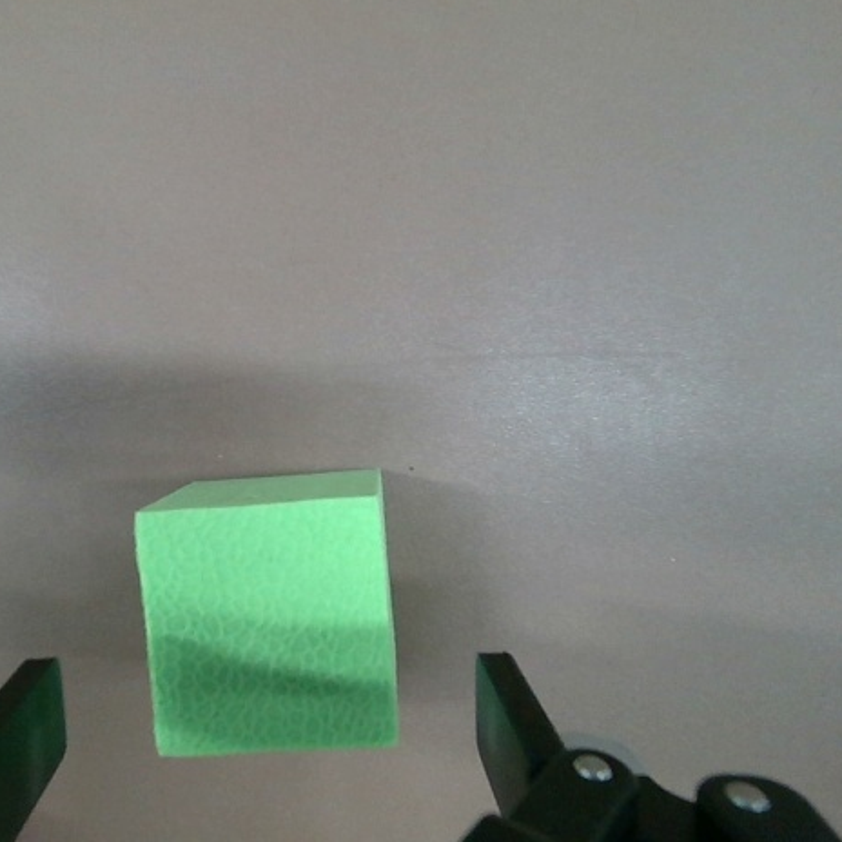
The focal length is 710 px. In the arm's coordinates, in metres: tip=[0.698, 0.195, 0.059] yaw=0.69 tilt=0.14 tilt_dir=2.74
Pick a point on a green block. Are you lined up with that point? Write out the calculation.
Green block: pixel (264, 570)
Spot straight below the gripper: (272, 664)
Offset right in the picture: about -0.001 m
Offset up in the picture: about 0.022 m
Picture right, in the arm's axes = (cos(yaw), sin(yaw)) = (cos(0.69), sin(0.69)) = (0.771, 0.637)
Picture up, in the arm's axes = (-sin(yaw), cos(yaw)) = (-0.637, 0.771)
Move = offset right * picture right + offset up * picture up = -0.001 * (0.771, 0.637) + 0.022 * (-0.637, 0.771) = (-0.015, 0.016) m
Goal = tip + move = (0.698, 0.195) + (-0.015, 0.016) = (0.683, 0.211) m
Length of the move = sqrt((-0.015)^2 + 0.016^2) = 0.022 m
Lined up (within 0.02 m)? 0.022 >= 0.02, so no
